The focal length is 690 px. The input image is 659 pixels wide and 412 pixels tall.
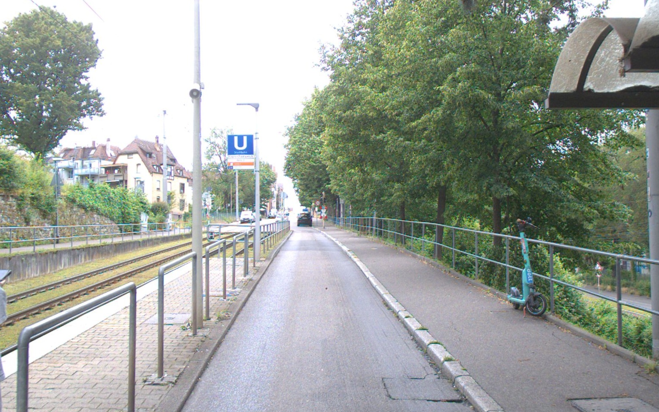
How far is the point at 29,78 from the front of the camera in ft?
150

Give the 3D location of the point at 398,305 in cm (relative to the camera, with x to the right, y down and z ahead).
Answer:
(107, 148, 1078)

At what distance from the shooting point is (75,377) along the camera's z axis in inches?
245

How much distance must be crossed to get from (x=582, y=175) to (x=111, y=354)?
10.8 metres

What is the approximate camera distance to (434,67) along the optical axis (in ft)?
45.5

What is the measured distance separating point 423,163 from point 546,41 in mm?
3553

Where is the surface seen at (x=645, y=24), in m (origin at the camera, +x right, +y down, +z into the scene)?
(2.03, -1.11, 4.47)

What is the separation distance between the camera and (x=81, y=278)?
81.7 feet

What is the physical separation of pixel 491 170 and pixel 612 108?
8.14 meters

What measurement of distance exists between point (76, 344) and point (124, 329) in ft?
2.92

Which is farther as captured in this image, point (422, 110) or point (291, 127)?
point (291, 127)

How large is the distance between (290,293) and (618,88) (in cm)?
815

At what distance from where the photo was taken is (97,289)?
21546 mm

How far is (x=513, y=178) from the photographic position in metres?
14.6

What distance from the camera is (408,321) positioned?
371 inches

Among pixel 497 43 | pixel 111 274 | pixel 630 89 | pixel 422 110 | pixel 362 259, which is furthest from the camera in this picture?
pixel 111 274

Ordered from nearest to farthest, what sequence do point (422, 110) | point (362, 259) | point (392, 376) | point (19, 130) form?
point (392, 376)
point (422, 110)
point (362, 259)
point (19, 130)

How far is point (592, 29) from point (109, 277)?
22.5 metres

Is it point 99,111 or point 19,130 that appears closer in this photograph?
point 19,130

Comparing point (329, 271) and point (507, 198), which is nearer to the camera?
point (507, 198)

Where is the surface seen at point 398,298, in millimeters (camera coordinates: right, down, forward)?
(1162, 1480, 11670)

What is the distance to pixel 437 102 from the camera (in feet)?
47.6

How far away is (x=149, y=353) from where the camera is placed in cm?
717
